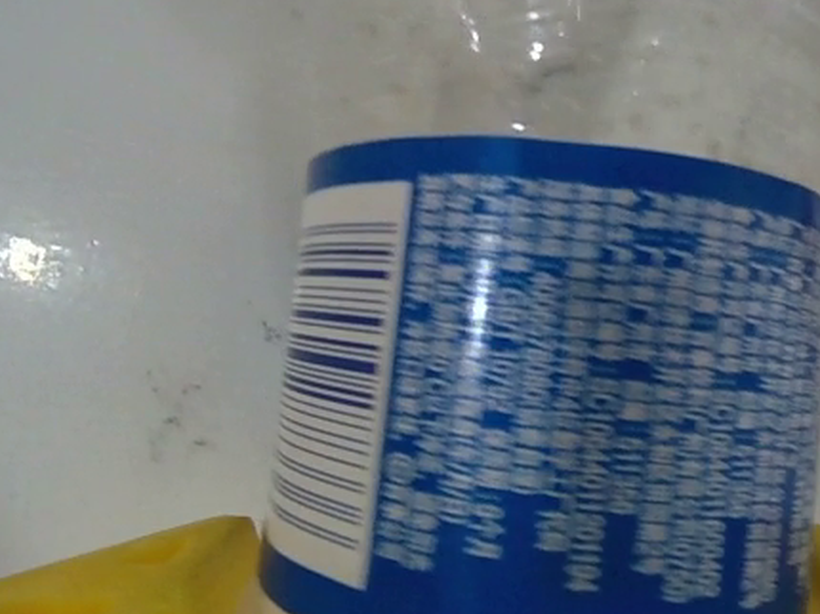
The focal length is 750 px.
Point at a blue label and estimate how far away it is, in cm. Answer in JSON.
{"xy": [546, 456], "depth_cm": 5.9}
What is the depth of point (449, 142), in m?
0.063
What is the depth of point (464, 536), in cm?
6.1
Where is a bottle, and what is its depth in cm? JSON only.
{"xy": [601, 54], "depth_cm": 11.9}
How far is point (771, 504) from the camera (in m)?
0.063
